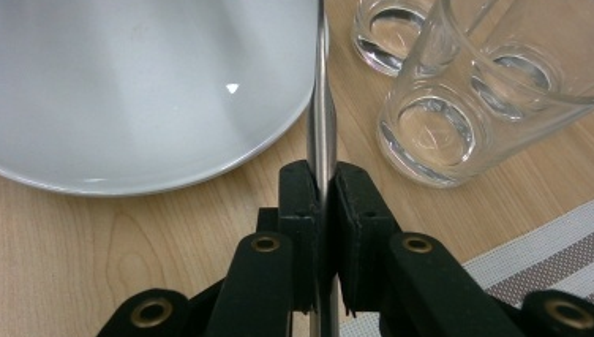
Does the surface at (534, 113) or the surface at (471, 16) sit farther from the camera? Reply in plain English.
Probably the surface at (471, 16).
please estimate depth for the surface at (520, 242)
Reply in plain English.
Roughly 17.7 cm from the viewpoint.
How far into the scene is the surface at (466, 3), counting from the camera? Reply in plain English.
Close to 15.5 cm.
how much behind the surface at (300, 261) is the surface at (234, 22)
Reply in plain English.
Estimated 12.9 cm.
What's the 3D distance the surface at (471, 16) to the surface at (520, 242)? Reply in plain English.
Somewhere around 11.7 cm.
